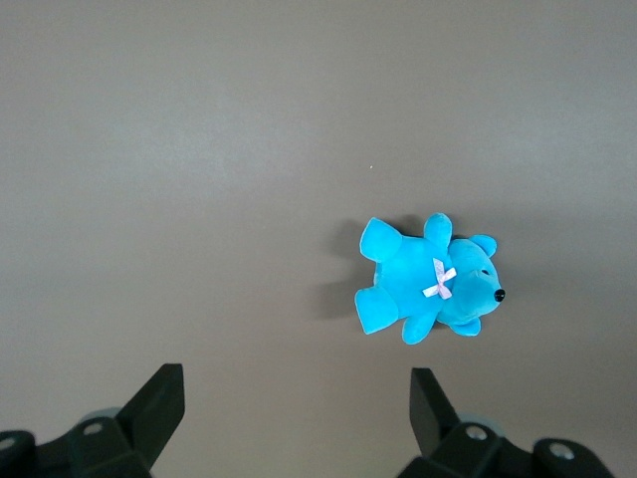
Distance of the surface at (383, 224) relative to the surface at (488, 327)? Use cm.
22.7

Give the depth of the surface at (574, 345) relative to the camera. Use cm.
55.7

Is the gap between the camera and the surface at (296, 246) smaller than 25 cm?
no

